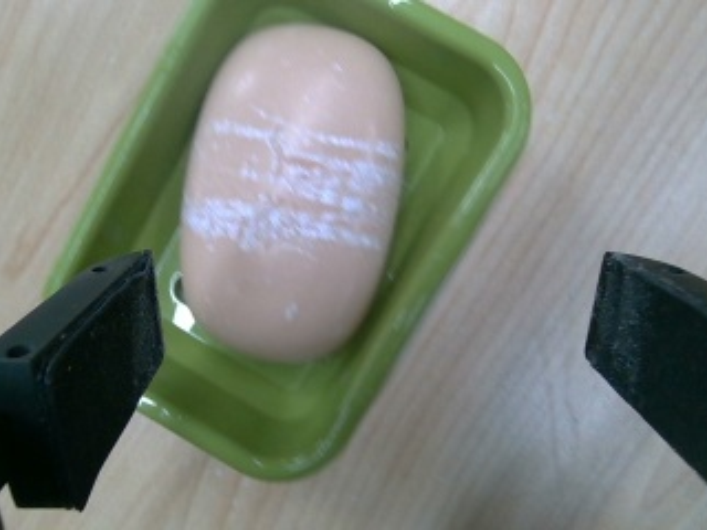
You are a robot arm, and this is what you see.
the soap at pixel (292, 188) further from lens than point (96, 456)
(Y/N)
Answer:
Y
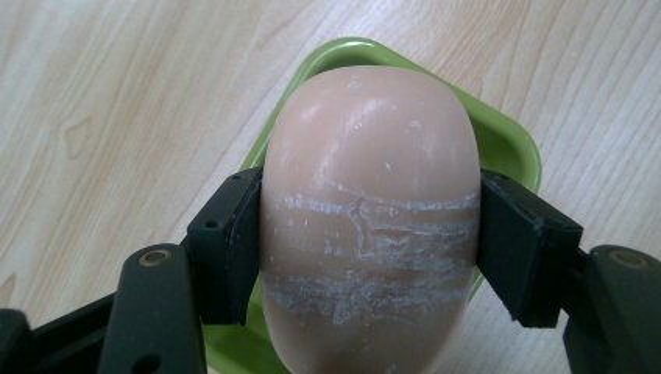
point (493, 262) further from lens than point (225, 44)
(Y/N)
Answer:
N
